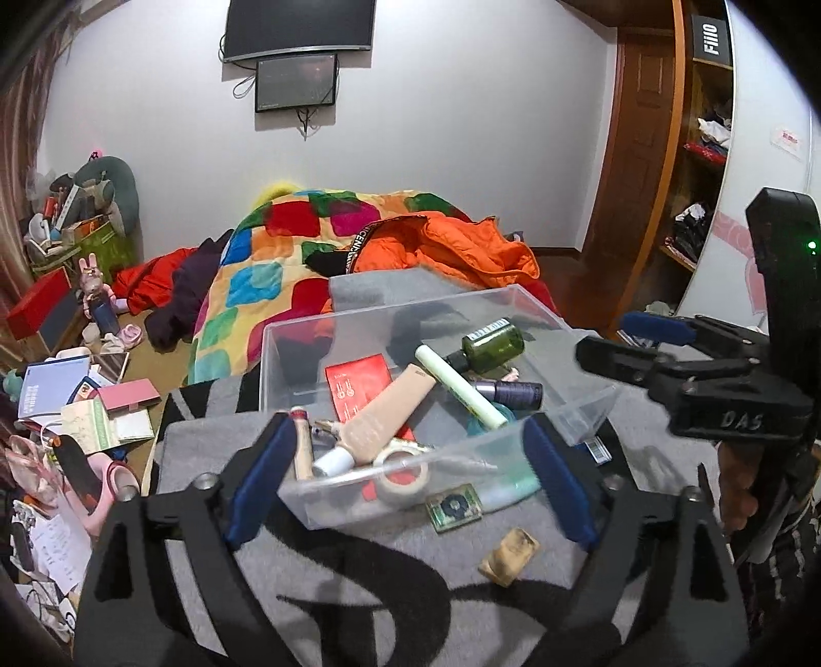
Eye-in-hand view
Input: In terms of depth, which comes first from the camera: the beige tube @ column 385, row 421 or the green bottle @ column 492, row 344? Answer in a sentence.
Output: Between the beige tube @ column 385, row 421 and the green bottle @ column 492, row 344, the one more in the foreground is the beige tube.
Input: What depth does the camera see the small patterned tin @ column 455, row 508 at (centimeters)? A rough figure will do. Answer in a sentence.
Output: The small patterned tin @ column 455, row 508 sits 19 centimeters from the camera.
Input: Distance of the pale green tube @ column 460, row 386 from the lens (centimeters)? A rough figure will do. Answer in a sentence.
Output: The pale green tube @ column 460, row 386 sits 25 centimeters from the camera.
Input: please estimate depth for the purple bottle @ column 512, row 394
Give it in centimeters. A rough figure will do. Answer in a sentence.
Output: The camera sees the purple bottle @ column 512, row 394 at a depth of 26 centimeters.
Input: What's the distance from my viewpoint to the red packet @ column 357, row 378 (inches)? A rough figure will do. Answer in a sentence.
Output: The distance from the camera to the red packet @ column 357, row 378 is 11 inches.
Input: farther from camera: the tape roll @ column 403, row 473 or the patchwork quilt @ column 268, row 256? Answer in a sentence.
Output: As for the tape roll @ column 403, row 473 and the patchwork quilt @ column 268, row 256, the farther away is the patchwork quilt.
